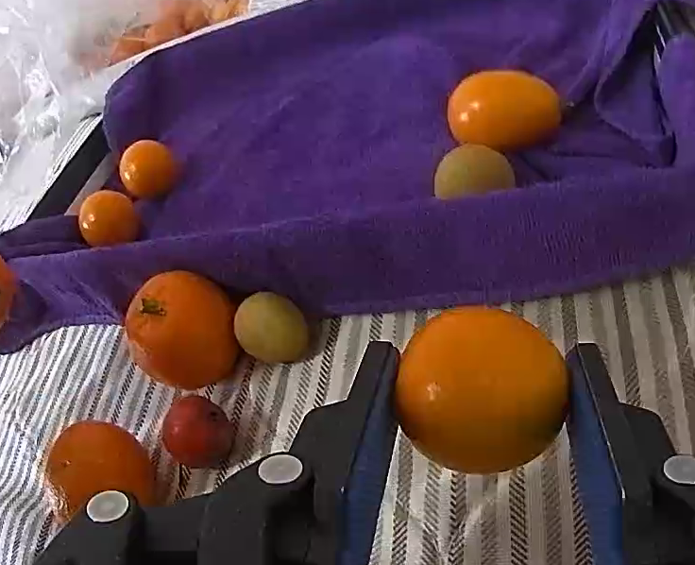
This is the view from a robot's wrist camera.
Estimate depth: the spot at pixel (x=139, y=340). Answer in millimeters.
roughly 194 millimeters
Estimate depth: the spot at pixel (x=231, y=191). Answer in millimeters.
roughly 279 millimeters
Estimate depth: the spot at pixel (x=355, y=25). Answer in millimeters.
roughly 327 millimeters
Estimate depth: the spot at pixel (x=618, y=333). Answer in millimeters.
roughly 155 millimeters
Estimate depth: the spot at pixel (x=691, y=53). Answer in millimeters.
roughly 163 millimeters
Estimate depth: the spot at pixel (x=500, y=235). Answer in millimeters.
roughly 160 millimeters
